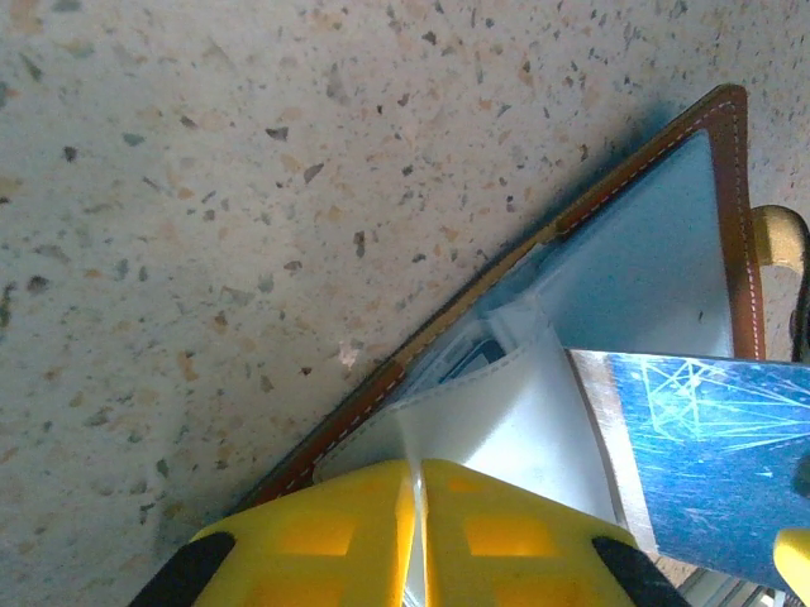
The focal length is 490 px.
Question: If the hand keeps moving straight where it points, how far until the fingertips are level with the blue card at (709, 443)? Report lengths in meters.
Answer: Around 0.005 metres

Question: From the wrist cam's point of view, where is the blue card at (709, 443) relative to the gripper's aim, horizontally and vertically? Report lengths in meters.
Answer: 0.058 metres to the right, 0.006 metres up

